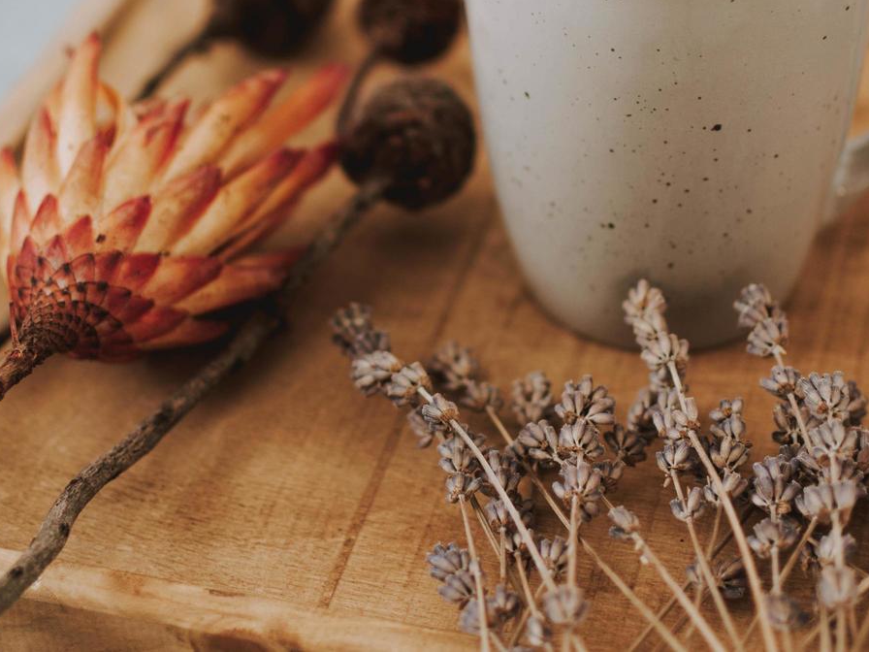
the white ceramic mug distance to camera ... 17 inches
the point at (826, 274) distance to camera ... 20 inches
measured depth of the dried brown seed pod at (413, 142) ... 20 inches
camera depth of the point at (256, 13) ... 22 inches
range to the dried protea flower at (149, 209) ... 18 inches
